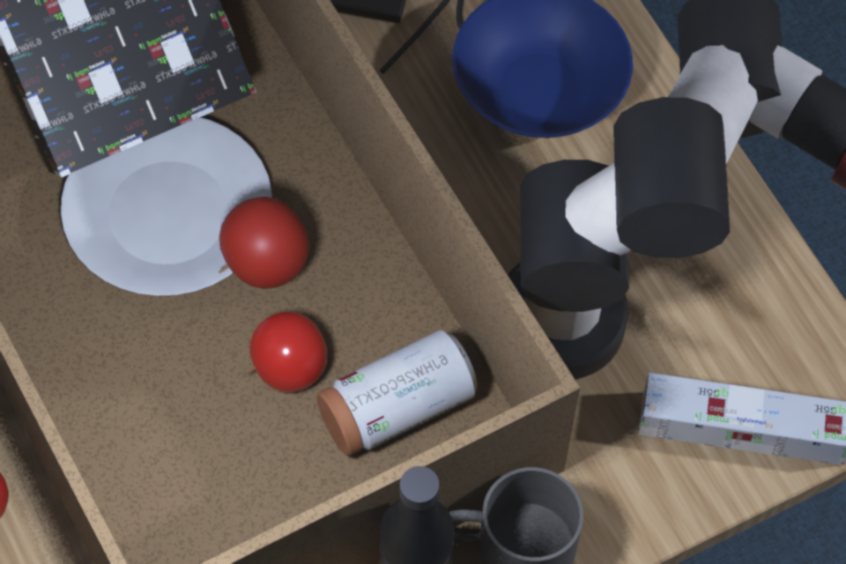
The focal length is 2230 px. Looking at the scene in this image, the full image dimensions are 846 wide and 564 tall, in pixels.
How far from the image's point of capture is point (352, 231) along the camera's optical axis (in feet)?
6.795

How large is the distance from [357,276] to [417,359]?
0.146 metres

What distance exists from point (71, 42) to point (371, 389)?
1.368 ft

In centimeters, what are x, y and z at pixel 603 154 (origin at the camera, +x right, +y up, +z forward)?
(17.2, 12.1, 212.0)

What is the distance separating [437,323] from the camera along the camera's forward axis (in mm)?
2027

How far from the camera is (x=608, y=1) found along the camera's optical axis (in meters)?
2.205

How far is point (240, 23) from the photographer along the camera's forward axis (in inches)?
85.80

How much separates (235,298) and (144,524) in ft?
0.767

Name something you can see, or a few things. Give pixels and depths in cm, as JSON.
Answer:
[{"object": "bottle", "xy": [417, 523], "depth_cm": 173.4}, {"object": "mug", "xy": [526, 520], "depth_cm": 193.7}]

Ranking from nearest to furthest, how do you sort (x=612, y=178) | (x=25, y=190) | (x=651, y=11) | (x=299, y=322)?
(x=612, y=178), (x=299, y=322), (x=25, y=190), (x=651, y=11)

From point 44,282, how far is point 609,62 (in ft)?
1.892

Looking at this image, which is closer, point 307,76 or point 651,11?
point 307,76

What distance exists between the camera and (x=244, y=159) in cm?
208.5

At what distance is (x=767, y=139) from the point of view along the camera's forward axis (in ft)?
9.959

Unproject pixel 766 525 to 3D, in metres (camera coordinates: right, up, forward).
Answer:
(0.427, -0.303, 2.767)

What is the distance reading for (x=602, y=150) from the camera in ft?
6.963

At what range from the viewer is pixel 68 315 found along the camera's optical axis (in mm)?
2023

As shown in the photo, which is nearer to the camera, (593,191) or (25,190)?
(593,191)
